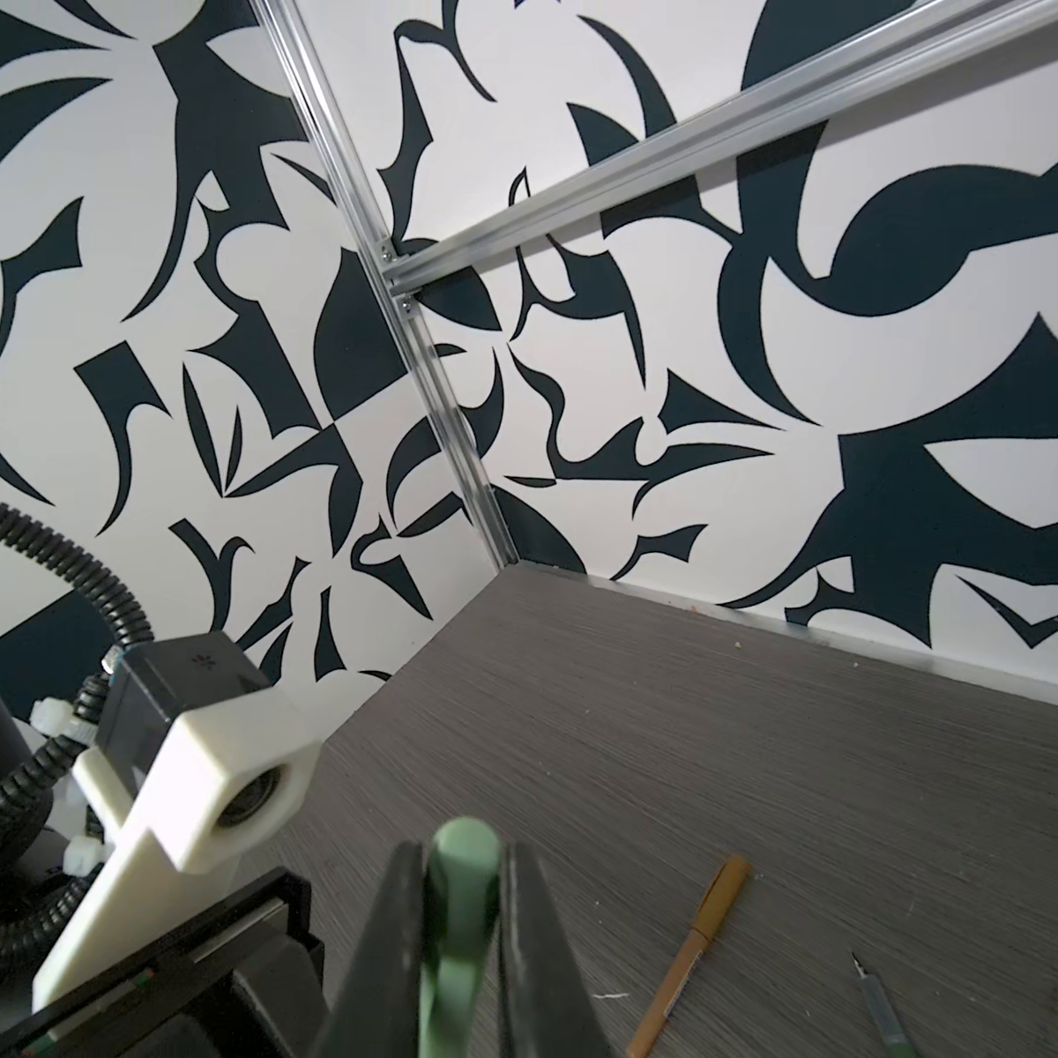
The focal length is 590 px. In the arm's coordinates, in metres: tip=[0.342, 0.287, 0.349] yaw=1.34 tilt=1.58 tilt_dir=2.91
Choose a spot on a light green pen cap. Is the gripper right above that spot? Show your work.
Light green pen cap: pixel (463, 880)
Spot straight below the gripper: (452, 873)
Error right in the picture ≈ 0.006 m
Error up in the picture ≈ -0.008 m
Picture right, in the arm's axes = (cos(yaw), sin(yaw)) = (cos(1.34), sin(1.34)) = (0.229, 0.973)
Picture up, in the arm's axes = (-sin(yaw), cos(yaw)) = (-0.973, 0.229)
Move = error right × picture right + error up × picture up = 0.006 × (0.229, 0.973) + (-0.008) × (-0.973, 0.229) = (0.009, 0.004) m
Goal = tip + move = (0.342, 0.287) + (0.009, 0.004) = (0.351, 0.291) m
Length of the move = √(0.009² + 0.004²) = 0.010 m
Lined up (within 0.02 m)? 0.010 < 0.02, so yes
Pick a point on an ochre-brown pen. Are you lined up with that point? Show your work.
Ochre-brown pen: pixel (689, 953)
Spot straight below the gripper: (452, 873)
Error right in the picture ≈ 0.019 m
Error up in the picture ≈ 0.162 m (as if seen from straight overhead; perspective puts the point's pixel below the landing spot)
Picture right, in the arm's axes = (cos(yaw), sin(yaw)) = (cos(1.34), sin(1.34)) = (0.229, 0.973)
Picture up, in the arm's axes = (-sin(yaw), cos(yaw)) = (-0.973, 0.229)
Move = error right × picture right + error up × picture up = 0.019 × (0.229, 0.973) + 0.162 × (-0.973, 0.229) = (-0.153, 0.056) m
Goal = tip + move = (0.342, 0.287) + (-0.153, 0.056) = (0.189, 0.343) m
Length of the move = √((-0.153)² + 0.056²) = 0.163 m
Lined up (within 0.02 m)? 0.163 ≥ 0.02, so no
